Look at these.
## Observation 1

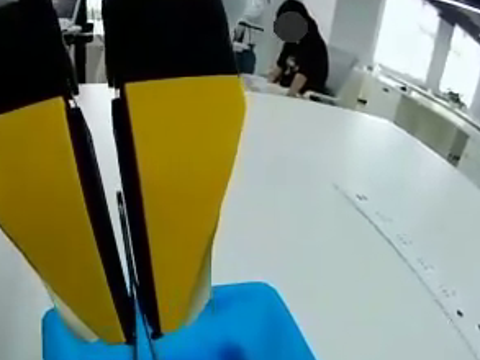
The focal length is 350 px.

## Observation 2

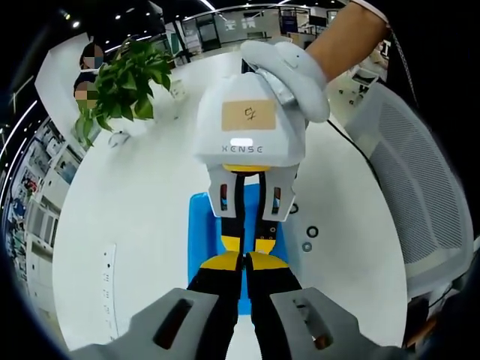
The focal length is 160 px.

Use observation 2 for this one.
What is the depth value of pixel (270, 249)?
15.2 cm.
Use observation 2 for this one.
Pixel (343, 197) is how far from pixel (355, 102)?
223.9 cm.
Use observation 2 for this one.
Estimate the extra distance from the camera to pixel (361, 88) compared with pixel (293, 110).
144.0 cm.
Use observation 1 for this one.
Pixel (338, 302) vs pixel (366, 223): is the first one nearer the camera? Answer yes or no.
Yes.
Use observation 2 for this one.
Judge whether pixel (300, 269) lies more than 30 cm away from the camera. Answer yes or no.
No.
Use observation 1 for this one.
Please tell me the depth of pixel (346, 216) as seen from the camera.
39.4 cm.
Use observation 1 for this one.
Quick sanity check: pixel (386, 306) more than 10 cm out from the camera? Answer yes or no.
Yes.
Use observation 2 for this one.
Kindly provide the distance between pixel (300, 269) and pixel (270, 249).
8.5 cm.
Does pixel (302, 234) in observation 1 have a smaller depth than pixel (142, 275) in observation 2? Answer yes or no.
No.
